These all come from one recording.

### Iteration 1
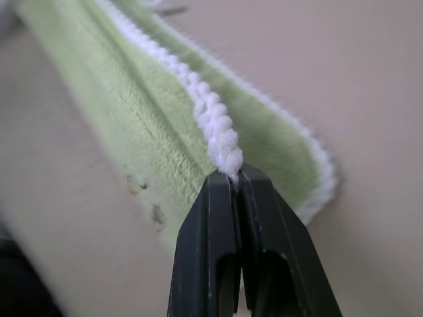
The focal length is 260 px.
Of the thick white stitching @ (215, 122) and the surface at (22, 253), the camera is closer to the thick white stitching @ (215, 122).

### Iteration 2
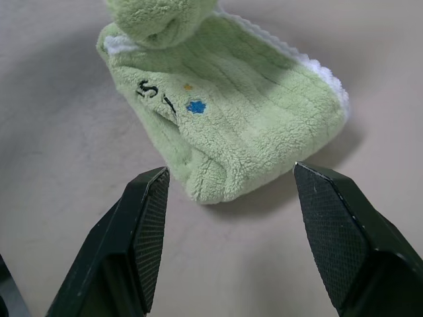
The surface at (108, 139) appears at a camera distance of 19.0 cm.

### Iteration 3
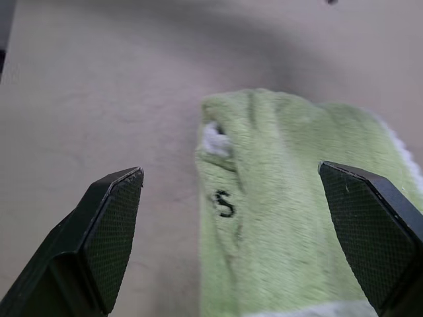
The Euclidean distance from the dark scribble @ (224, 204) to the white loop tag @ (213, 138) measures 3.9 cm.
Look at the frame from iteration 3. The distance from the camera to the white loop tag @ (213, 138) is 15.6 cm.
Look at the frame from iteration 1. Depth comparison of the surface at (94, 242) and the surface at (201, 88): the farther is the surface at (94, 242).
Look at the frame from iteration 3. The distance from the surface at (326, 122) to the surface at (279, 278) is 10.2 cm.
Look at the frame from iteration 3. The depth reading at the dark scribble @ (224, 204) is 14.4 cm.
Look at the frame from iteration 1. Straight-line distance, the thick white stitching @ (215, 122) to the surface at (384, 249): 11.6 cm.
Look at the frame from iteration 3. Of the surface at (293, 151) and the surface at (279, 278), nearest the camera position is the surface at (279, 278).
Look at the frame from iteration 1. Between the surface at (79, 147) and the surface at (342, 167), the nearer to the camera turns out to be the surface at (342, 167).
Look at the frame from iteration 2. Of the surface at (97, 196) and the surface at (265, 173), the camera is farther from the surface at (97, 196).
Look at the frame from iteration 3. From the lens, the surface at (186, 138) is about 17.0 cm away.
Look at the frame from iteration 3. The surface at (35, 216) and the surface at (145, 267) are 6.2 cm apart.
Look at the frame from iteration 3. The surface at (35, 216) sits 13.2 cm from the camera.
